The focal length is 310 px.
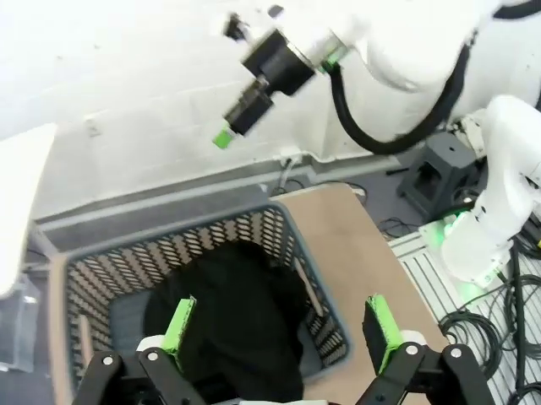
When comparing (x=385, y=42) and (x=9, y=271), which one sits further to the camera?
(x=9, y=271)

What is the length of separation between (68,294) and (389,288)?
0.457 meters

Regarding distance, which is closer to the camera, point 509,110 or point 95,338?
point 95,338

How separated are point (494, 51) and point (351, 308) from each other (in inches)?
84.11

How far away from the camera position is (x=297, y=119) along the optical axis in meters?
1.658

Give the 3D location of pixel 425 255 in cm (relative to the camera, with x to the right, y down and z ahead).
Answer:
(36.2, 12.0, 64.5)

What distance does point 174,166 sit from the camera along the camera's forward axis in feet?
5.377

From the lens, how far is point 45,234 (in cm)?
154.2

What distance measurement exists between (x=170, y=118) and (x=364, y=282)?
4.170 ft

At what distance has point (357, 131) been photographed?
0.399 meters

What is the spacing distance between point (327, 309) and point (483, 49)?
210.0 centimetres

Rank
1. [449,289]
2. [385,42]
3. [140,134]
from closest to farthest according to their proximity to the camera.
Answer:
[385,42]
[449,289]
[140,134]

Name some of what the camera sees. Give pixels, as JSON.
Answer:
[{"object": "black garment", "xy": [237, 313]}]

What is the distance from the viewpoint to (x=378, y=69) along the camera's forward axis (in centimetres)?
27.9

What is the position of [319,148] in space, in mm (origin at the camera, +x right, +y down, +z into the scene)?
(285, -324, 1754)

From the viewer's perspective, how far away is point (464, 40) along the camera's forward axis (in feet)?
0.779

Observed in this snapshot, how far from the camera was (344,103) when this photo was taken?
1.331 feet

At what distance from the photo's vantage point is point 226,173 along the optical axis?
1.785 meters
